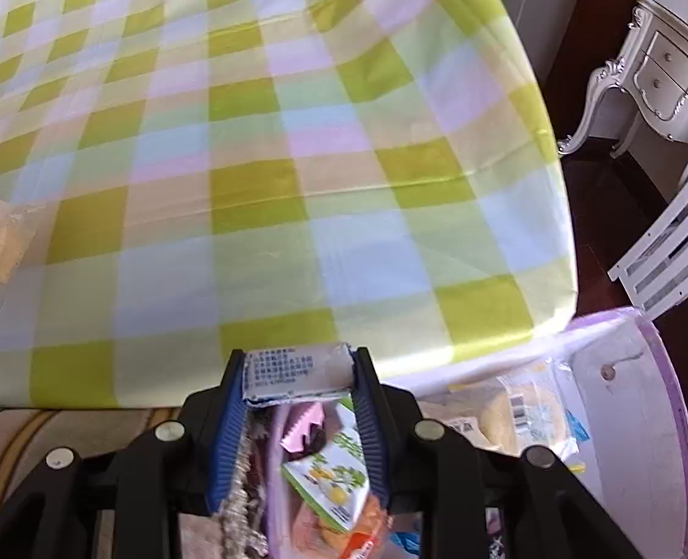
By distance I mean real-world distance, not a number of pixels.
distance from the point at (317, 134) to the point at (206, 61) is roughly 16 centimeters
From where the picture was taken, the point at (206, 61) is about 30 centimeters away.
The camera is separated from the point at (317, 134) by 26 centimeters.
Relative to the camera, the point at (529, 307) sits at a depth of 20 centimeters.
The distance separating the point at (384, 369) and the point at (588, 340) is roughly 23 centimeters.
